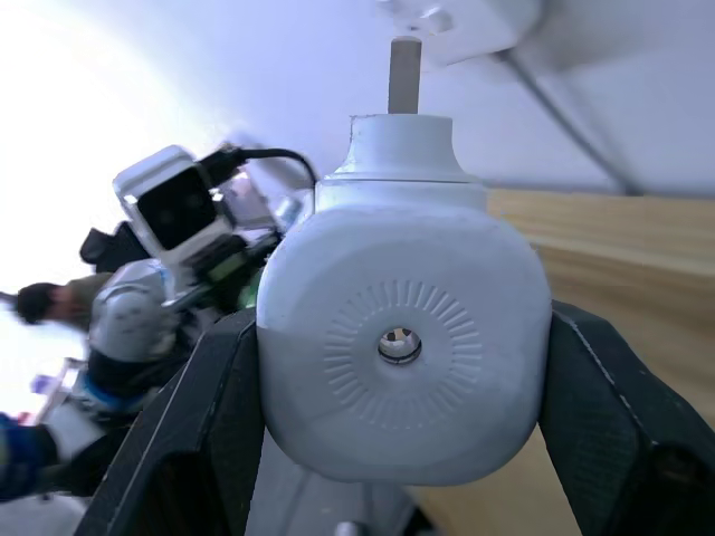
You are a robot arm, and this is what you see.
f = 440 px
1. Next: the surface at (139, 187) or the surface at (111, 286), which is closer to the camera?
The surface at (139, 187)
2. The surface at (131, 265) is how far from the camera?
0.342 meters
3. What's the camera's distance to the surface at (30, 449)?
0.324 meters
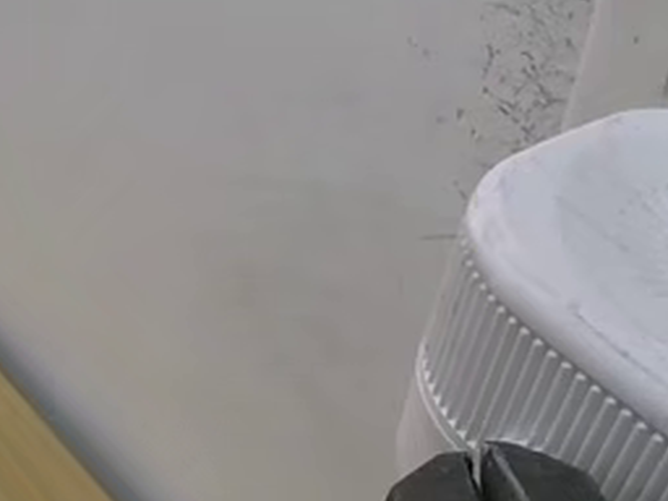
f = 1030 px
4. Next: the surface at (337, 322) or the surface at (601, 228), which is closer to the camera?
The surface at (601, 228)
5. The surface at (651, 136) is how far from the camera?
0.118 meters
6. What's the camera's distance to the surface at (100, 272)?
0.403 meters
